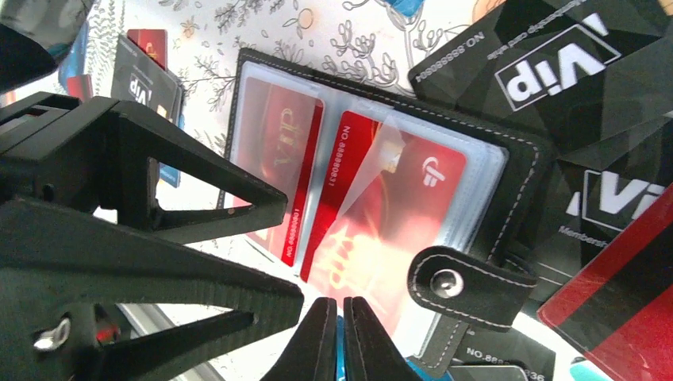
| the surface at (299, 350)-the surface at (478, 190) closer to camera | surface at (299, 350) |
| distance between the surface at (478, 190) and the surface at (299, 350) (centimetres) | 8 |
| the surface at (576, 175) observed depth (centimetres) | 11 |
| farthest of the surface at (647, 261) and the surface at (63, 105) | surface at (63, 105) |
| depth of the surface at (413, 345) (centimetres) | 14 |
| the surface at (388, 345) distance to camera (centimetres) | 6 |
